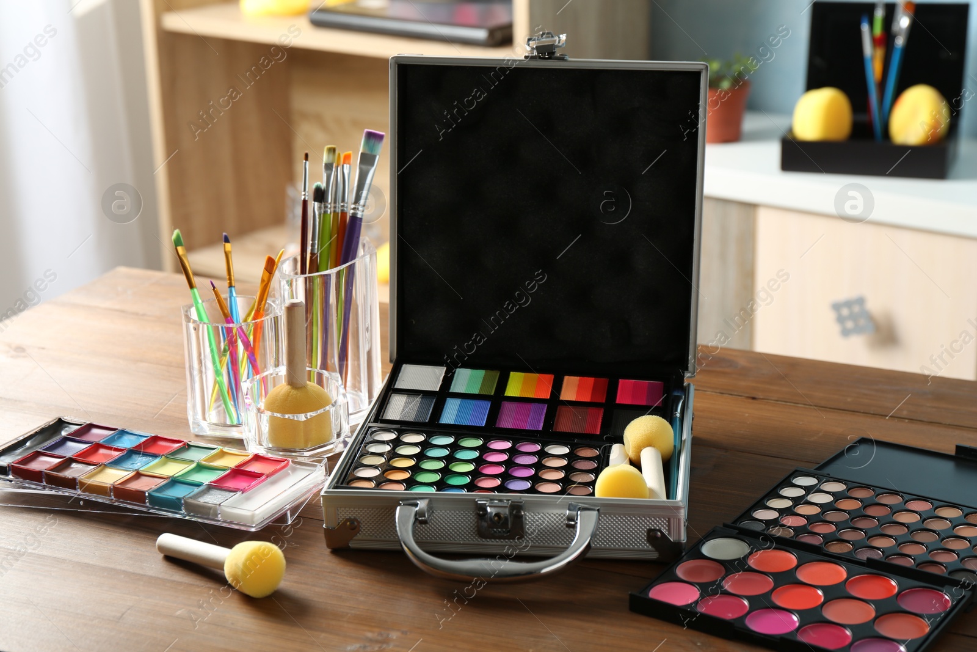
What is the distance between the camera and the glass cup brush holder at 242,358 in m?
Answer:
approximately 1.23 m
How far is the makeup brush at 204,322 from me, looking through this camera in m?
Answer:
approximately 1.23 m
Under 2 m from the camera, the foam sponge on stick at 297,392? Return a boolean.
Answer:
true
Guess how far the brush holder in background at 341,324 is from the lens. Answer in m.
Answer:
approximately 1.25 m
